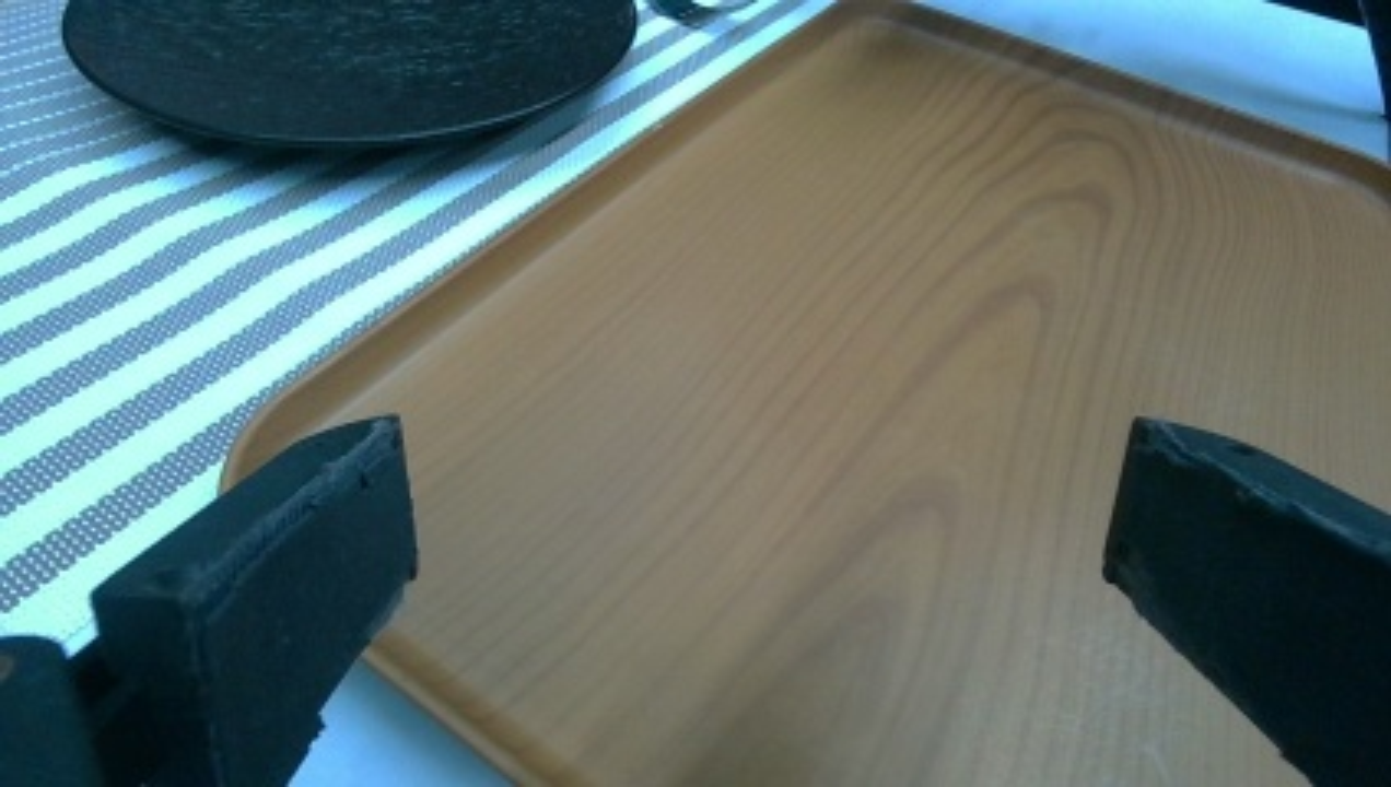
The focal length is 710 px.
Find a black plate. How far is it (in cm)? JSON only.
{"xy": [277, 73], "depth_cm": 27.0}
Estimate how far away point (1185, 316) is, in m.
0.238
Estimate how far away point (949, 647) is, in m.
0.156
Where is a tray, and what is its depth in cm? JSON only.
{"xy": [769, 388], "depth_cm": 20.0}
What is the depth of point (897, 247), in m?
0.246
